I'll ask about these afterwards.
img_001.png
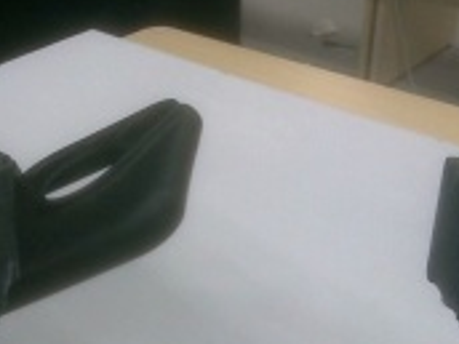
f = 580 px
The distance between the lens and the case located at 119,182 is sixteen centimetres.
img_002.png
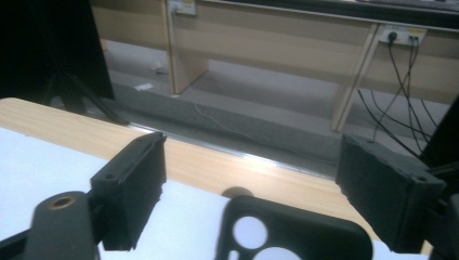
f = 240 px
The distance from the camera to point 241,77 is two hundred eighteen centimetres.
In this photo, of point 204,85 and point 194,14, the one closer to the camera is point 194,14.
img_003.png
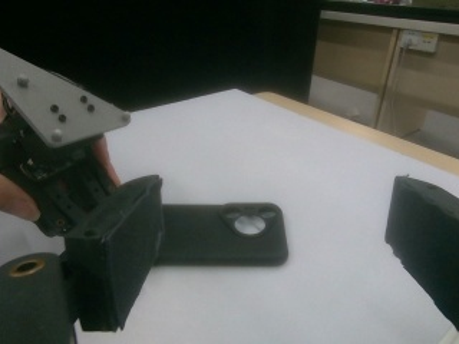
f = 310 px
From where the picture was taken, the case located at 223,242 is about twenty-eight centimetres away.
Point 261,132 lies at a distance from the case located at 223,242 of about twenty-six centimetres.
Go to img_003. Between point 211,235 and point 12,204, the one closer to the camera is point 12,204.
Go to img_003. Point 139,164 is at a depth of forty-two centimetres.
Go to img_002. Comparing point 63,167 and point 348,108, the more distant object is point 348,108.
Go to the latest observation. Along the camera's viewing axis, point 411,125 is one hundred ninety-four centimetres out.
